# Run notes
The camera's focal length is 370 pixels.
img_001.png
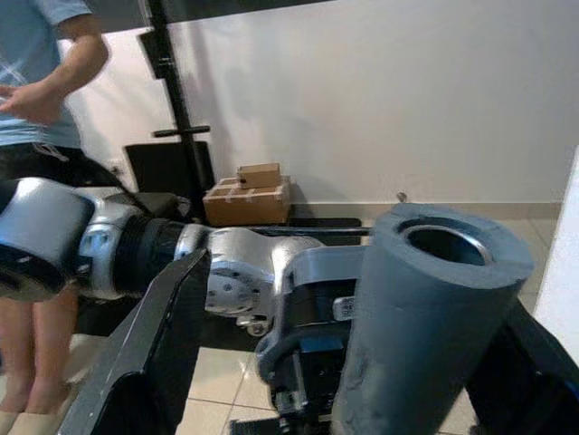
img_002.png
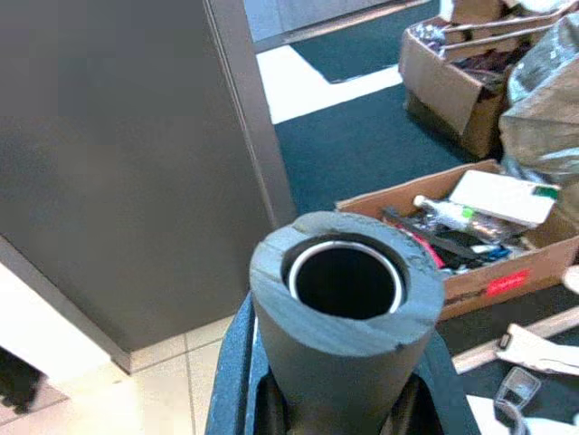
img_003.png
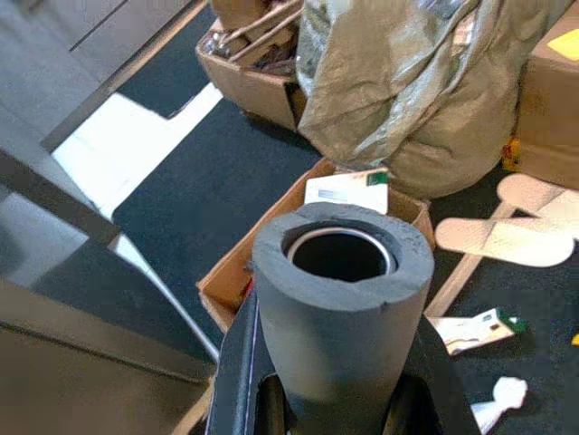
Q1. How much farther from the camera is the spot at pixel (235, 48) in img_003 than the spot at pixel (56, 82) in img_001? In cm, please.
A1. 19.3

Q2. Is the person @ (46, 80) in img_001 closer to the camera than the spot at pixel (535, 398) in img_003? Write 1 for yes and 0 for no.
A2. 0

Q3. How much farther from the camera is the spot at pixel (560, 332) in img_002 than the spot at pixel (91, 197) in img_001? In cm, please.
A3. 53.2

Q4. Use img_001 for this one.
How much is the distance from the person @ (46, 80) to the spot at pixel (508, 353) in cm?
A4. 110.5

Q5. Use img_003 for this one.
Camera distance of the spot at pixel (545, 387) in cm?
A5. 65.2

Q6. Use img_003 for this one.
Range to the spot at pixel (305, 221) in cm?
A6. 7.0

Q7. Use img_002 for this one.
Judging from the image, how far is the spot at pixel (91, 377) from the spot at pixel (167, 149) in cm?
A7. 62.1

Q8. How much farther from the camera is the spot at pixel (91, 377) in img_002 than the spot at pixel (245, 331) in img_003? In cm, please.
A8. 81.5

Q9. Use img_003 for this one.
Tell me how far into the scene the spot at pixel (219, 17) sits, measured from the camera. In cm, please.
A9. 108.2

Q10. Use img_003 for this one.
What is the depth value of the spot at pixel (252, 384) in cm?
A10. 6.4

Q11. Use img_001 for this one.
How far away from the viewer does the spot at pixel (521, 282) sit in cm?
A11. 7.1

